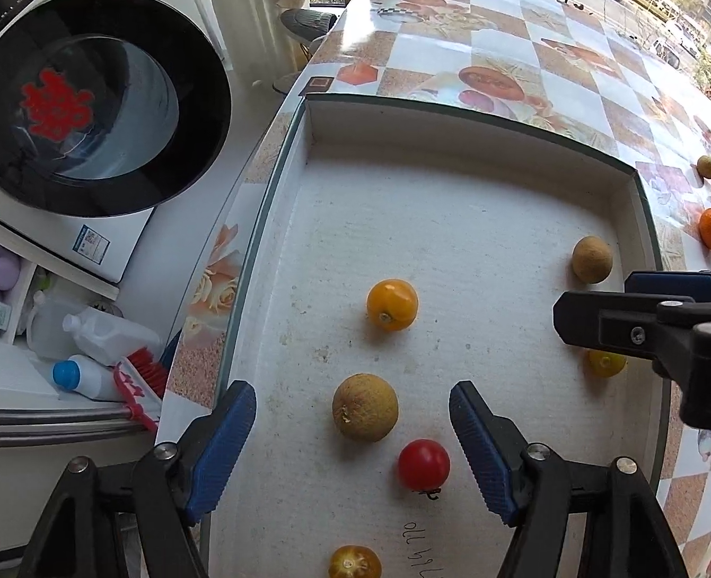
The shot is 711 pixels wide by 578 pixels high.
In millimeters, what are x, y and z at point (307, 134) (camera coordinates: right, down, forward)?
(-26, -84, 163)

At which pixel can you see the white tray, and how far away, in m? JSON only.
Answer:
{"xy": [455, 212], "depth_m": 0.160}

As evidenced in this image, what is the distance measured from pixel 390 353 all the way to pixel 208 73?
18.46 inches

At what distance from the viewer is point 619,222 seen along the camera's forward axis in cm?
15.3

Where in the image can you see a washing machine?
[84, 122]

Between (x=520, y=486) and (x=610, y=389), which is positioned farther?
(x=610, y=389)

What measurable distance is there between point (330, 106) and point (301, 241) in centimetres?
7.5

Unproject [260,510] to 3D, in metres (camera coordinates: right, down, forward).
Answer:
(-0.043, 0.101, 0.121)

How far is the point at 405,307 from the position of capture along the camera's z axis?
0.426 ft

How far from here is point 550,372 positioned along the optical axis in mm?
134

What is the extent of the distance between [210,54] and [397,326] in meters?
0.46

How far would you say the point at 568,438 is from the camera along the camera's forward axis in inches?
4.86

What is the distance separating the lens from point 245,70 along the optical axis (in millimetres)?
850

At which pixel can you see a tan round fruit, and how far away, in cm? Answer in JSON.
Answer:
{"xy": [365, 407], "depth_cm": 11.5}

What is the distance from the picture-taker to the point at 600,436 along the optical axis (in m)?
0.12

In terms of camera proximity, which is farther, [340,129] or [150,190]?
[150,190]

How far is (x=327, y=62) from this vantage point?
207 millimetres

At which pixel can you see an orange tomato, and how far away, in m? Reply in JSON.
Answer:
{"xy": [392, 305], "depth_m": 0.129}

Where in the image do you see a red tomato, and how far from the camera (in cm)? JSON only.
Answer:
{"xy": [423, 463], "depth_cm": 11.1}

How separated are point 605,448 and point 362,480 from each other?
0.13 meters

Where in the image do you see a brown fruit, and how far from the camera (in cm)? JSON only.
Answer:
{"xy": [591, 267], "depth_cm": 13.6}

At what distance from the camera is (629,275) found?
0.14m

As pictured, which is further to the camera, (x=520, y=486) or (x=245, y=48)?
(x=245, y=48)
